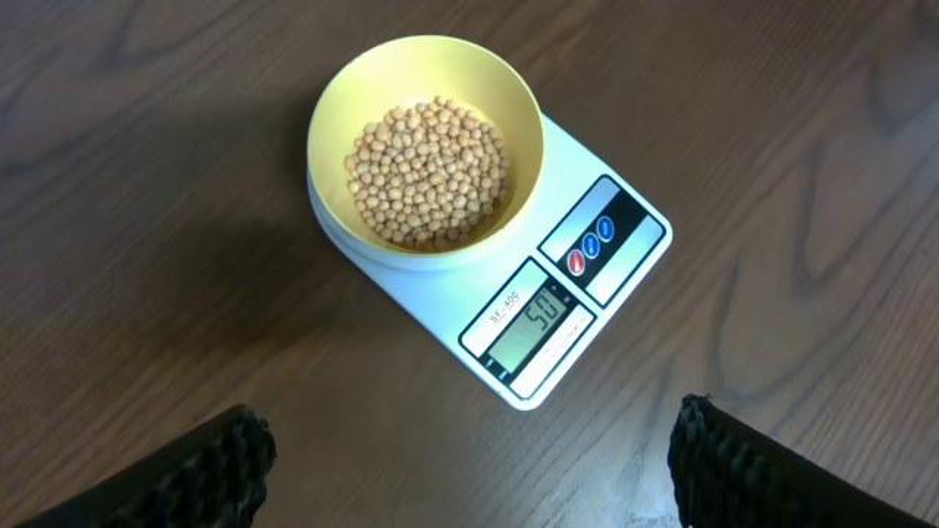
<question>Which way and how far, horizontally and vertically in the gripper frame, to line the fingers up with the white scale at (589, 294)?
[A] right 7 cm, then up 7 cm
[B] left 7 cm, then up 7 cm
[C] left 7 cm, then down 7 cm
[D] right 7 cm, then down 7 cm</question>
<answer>D</answer>
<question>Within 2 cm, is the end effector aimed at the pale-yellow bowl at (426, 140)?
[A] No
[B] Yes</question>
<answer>A</answer>
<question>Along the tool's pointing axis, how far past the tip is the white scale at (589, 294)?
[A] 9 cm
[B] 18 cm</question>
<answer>B</answer>
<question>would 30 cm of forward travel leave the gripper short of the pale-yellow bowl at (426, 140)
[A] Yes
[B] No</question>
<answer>B</answer>
